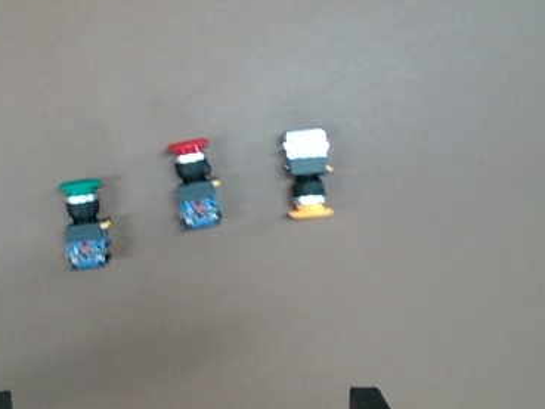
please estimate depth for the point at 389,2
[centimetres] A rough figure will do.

It's 52 centimetres away.

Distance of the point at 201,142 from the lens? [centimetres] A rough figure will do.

It's about 50 centimetres away.

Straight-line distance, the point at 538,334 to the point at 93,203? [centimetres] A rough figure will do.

Roughly 43 centimetres.

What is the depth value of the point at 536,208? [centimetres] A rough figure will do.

It's 55 centimetres away.

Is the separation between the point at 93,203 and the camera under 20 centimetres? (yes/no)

No

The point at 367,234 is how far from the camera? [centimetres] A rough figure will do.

Roughly 54 centimetres from the viewpoint.

